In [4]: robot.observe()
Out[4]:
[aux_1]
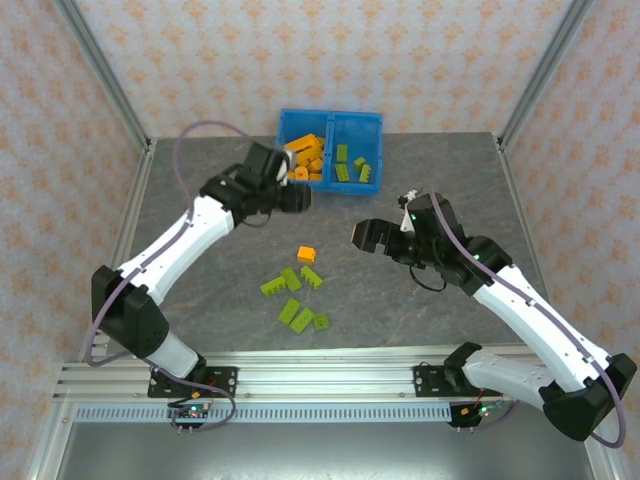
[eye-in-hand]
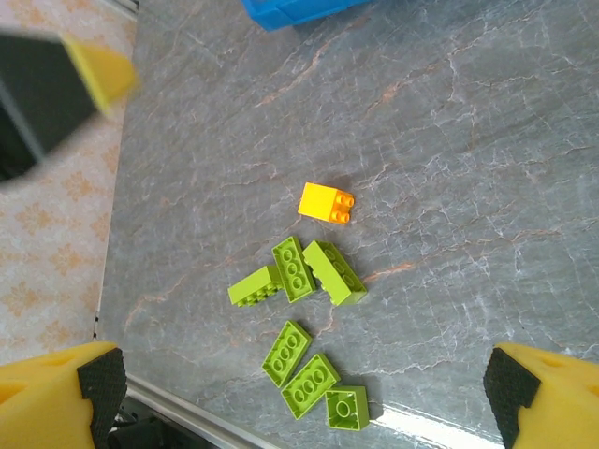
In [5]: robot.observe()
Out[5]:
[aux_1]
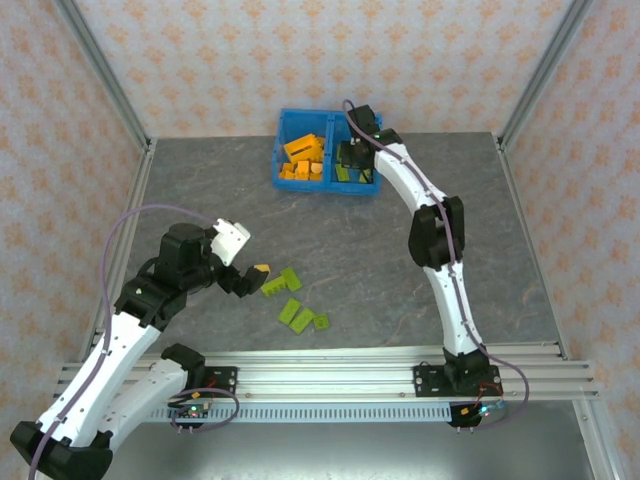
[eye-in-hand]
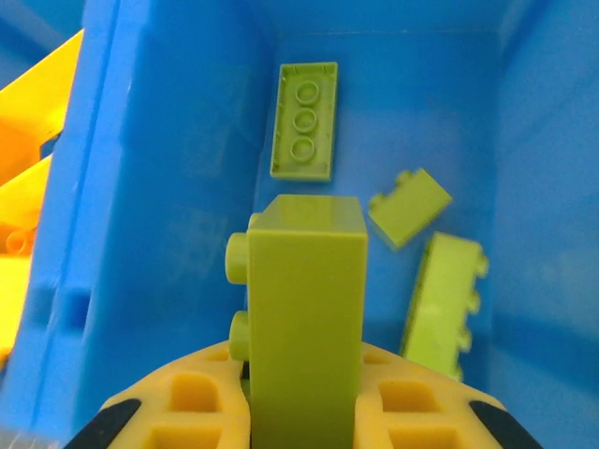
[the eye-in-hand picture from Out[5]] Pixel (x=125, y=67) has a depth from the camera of 105 mm.
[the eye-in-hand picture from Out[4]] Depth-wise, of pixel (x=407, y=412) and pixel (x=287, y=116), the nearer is pixel (x=407, y=412).
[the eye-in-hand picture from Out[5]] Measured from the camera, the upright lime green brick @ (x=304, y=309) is 60 mm away.
